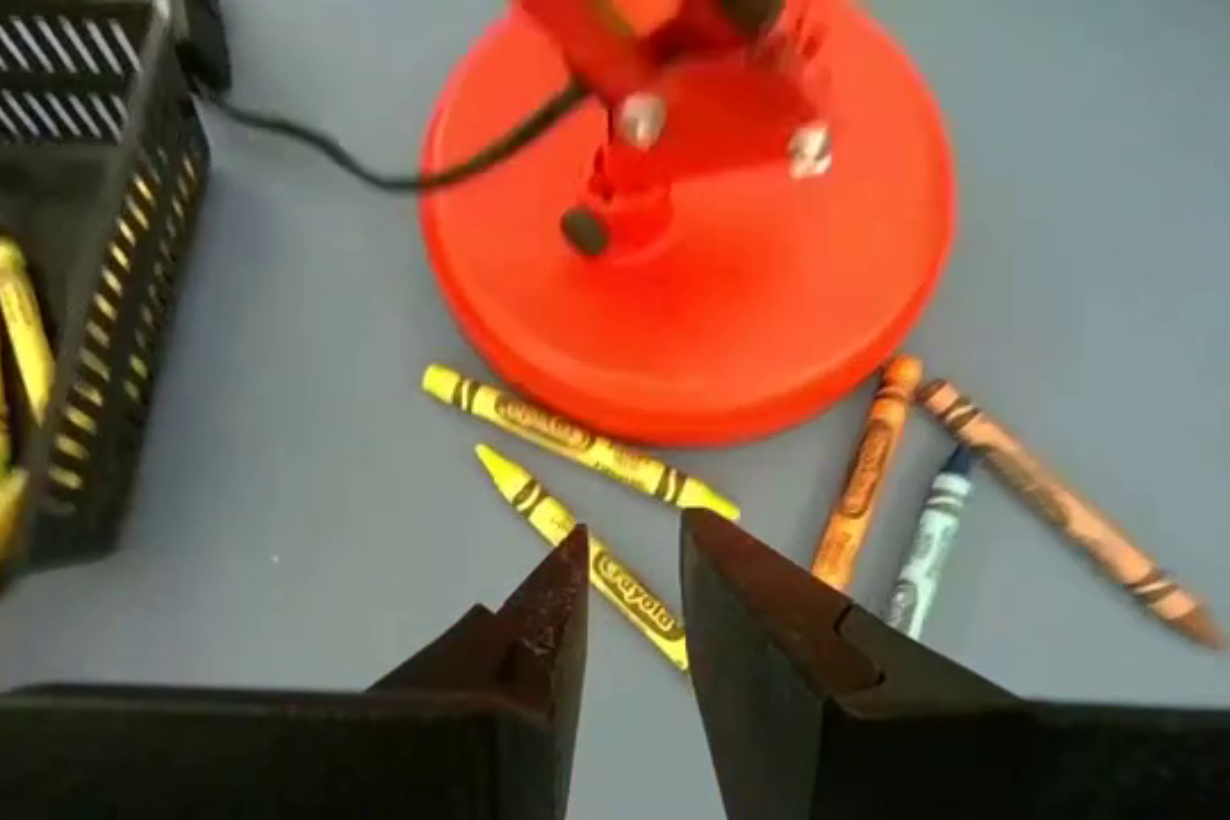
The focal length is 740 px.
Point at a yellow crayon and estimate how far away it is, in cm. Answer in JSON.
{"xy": [511, 413], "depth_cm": 19.8}
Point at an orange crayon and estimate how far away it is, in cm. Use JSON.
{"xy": [1058, 504], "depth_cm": 18.7}
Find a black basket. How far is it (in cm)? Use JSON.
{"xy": [5, 105], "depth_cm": 22.2}
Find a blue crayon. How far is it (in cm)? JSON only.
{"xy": [928, 559], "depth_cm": 18.5}
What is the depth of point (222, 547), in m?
0.20
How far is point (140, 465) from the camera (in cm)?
20.7
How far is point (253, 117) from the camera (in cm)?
22.9
